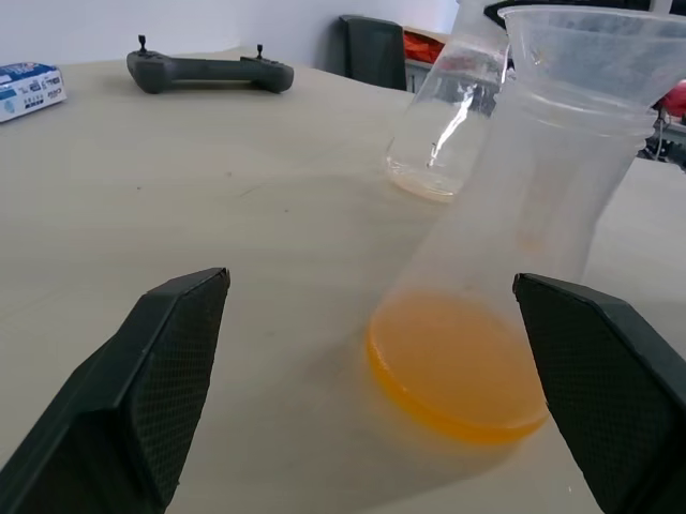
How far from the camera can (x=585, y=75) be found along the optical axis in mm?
112

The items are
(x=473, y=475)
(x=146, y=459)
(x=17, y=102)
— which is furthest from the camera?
(x=17, y=102)

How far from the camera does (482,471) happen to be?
0.522 ft

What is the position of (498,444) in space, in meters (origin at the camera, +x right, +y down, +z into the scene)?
(0.064, 0.077, 0.169)

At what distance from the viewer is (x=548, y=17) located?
0.365 ft

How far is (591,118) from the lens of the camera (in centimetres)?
11.5

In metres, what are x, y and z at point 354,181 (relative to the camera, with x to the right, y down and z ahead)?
(0.013, -0.067, 0.380)

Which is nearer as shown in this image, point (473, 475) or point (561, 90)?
point (561, 90)

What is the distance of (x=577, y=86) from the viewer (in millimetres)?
114

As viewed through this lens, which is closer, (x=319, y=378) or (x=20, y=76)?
(x=319, y=378)

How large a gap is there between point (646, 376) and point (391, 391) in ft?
0.429

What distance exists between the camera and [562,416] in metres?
0.081

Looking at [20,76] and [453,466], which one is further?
[20,76]

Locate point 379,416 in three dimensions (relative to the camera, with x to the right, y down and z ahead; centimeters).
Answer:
(1.6, 6.6, 17.3)

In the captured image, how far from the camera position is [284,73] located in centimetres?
61.4

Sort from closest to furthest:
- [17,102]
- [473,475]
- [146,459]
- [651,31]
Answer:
[146,459]
[651,31]
[473,475]
[17,102]

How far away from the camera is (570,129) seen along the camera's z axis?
0.386 feet

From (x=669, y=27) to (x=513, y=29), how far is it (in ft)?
0.123

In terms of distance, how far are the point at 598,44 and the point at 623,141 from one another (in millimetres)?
28

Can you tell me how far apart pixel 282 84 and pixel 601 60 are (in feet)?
1.874

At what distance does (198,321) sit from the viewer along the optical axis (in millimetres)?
81

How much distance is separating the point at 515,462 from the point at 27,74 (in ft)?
1.677

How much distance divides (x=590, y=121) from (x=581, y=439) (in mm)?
85
